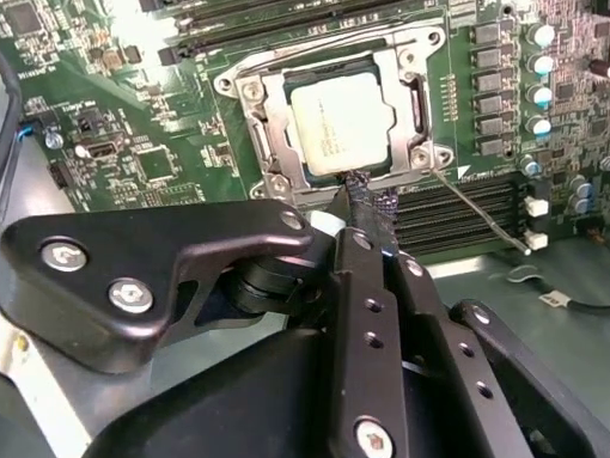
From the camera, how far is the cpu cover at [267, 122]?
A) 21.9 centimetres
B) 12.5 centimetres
A

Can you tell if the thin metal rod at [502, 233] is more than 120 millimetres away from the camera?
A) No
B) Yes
B

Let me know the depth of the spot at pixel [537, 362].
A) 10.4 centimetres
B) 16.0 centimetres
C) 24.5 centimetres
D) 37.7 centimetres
A

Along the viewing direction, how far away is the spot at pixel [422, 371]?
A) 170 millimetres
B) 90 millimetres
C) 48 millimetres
B

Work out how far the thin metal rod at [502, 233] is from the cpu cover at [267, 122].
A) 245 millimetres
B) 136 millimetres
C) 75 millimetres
B

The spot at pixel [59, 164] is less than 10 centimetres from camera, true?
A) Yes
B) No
B

